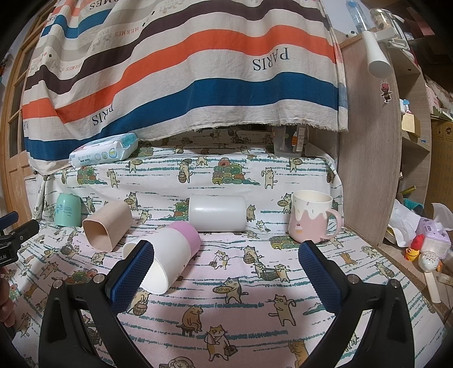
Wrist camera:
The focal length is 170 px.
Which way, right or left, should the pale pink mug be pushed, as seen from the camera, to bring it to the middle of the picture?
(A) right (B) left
(B) left
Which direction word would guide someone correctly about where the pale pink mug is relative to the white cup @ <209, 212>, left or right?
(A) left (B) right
(B) right
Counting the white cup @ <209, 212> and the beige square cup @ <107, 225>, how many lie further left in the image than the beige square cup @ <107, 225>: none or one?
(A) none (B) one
(A) none
